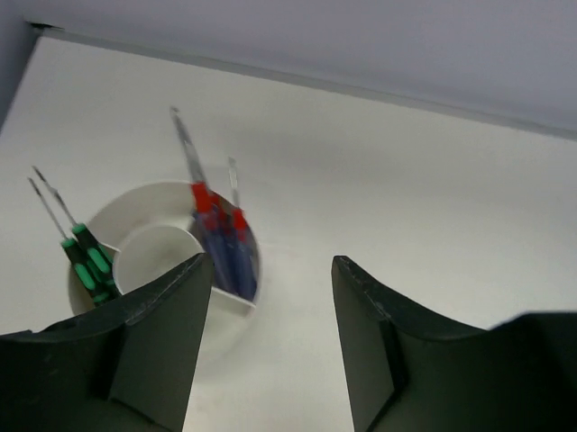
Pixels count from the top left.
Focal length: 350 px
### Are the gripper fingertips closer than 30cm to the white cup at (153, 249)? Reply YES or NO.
YES.

